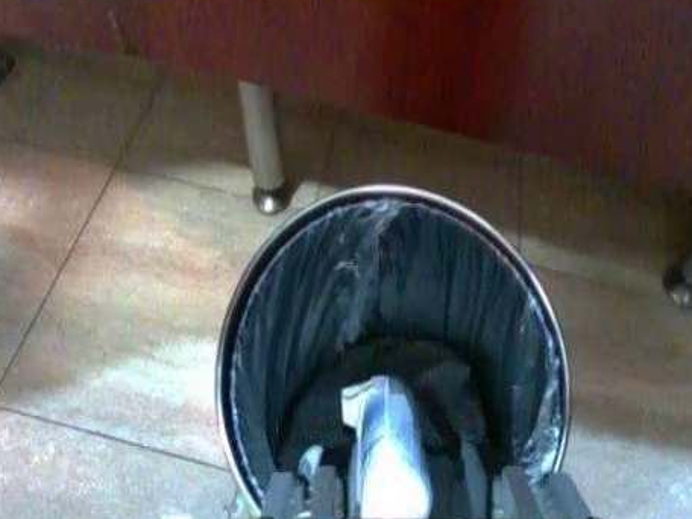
Input: I need to know: is the spot at pixel <642, 375> over 35 centimeters from the camera?
Output: Yes
Input: whats closer to the camera the spot at pixel <126, 18> or the spot at pixel <53, 292>
Output: spot at pixel <126, 18>
Input: Compute the depth of the spot at pixel <668, 456> in camera coordinates. (Unit: centimeters) Digits only.
Output: 57.9
Input: How far away from the viewer does the spot at pixel <64, 311> sit, in centimeters? Digits only.
Output: 67.3
Input: The spot at pixel <650, 360> vs the spot at pixel <158, 164>, which is nearer the lens?
Output: spot at pixel <650, 360>
Input: The spot at pixel <126, 18> to the spot at pixel <158, 164>, how far, in centimeters? Digits only.
Output: 25.1
Input: Judging from the image, how far is the spot at pixel <64, 311> from the spot at pixel <53, 292>, in centimeters? Digits only.
Output: 3.0
